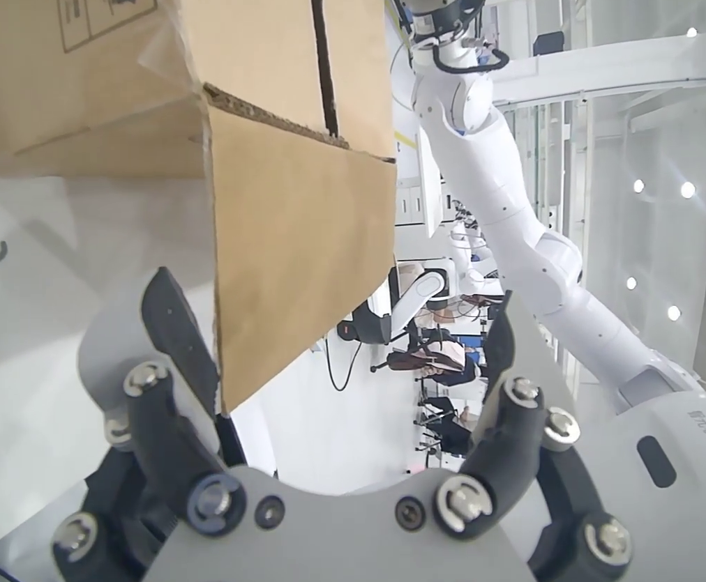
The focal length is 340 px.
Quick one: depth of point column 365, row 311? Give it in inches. About 81.1 inches
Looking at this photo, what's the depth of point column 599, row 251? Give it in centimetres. About 602.3 centimetres
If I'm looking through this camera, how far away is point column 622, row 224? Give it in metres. About 5.854 metres
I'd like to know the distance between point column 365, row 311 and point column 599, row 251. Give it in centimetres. About 596.7 centimetres
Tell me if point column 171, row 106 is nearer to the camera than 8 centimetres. No
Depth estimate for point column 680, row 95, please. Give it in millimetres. About 4279 millimetres
